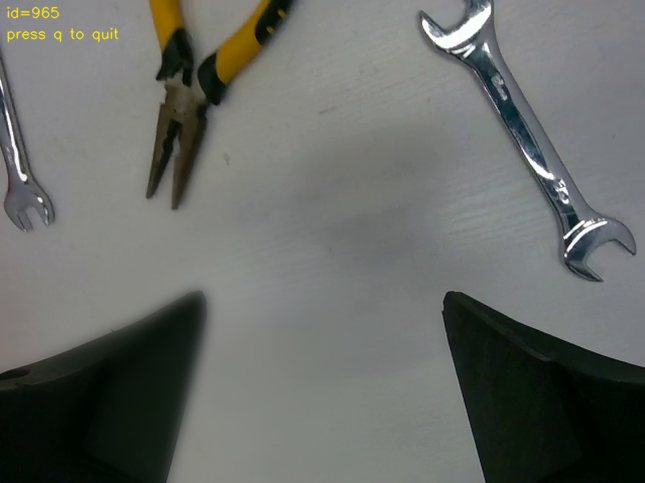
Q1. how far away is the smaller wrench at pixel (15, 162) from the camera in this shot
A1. 0.238 m

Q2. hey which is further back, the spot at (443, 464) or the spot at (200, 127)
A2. the spot at (443, 464)

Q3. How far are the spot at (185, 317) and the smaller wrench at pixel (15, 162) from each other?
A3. 0.194 m

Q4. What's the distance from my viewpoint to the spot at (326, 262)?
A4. 0.234 m

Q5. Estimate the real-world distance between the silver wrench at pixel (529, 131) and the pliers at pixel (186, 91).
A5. 0.176 m

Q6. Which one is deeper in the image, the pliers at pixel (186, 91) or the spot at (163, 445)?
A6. the pliers at pixel (186, 91)

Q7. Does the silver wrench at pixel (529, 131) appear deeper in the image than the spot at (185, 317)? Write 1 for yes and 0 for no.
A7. 1

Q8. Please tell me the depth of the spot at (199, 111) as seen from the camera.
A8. 0.208 m

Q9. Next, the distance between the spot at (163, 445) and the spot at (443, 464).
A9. 0.219 m

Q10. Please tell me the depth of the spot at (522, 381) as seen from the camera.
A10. 0.091 m

